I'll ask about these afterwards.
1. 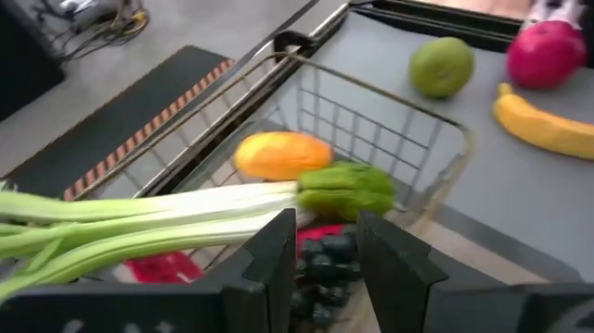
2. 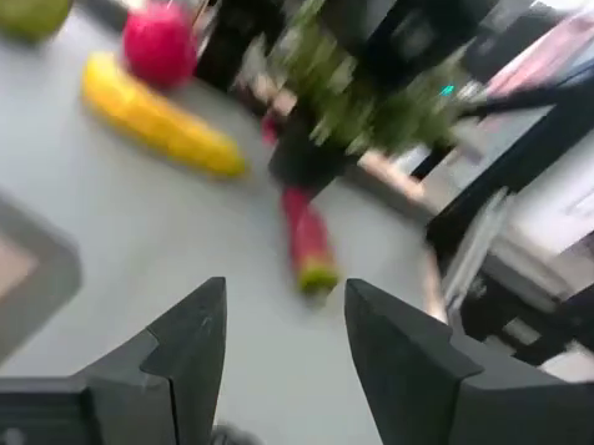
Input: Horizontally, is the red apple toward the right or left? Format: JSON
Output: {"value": "left"}
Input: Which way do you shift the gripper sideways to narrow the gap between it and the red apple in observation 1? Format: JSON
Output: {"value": "right"}
